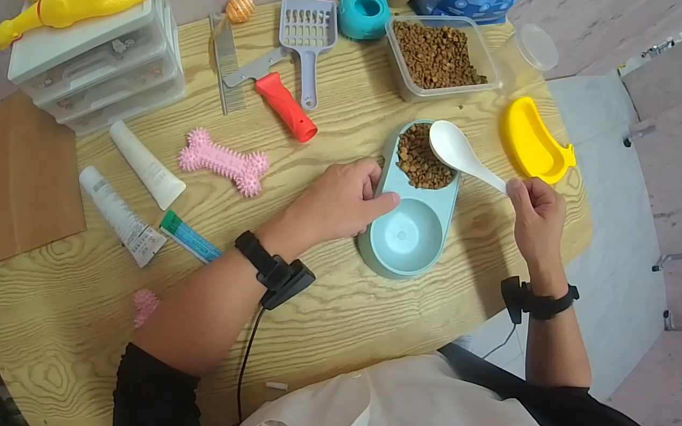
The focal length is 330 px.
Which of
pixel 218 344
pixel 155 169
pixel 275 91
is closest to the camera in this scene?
pixel 218 344

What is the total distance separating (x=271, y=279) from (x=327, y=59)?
1.068 feet

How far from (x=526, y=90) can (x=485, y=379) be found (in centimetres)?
51.7

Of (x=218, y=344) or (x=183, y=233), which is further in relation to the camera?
(x=183, y=233)

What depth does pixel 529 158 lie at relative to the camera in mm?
493

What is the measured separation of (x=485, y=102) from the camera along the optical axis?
500mm

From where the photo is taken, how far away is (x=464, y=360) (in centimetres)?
47.9

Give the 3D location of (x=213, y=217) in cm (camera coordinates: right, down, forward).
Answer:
(-16.5, 0.9, 40.6)

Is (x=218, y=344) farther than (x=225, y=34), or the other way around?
(x=225, y=34)

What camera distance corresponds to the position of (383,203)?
0.389 meters

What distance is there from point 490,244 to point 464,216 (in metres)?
0.065

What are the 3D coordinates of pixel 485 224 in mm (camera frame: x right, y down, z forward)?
(221, 21, 476)

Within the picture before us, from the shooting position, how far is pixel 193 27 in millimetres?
428

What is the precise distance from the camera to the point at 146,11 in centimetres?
23.6

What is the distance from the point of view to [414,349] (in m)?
0.438

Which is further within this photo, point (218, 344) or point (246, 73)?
point (246, 73)

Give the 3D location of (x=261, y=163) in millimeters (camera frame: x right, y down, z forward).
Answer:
(-99, -60, 398)

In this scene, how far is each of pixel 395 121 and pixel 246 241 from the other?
272mm

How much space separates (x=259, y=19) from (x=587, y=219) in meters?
0.704

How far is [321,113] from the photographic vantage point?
44.7 centimetres

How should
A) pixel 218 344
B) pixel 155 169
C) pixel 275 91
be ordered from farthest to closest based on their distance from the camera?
pixel 275 91 > pixel 155 169 > pixel 218 344

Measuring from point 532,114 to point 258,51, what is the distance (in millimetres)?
473

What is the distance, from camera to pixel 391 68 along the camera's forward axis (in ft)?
1.544
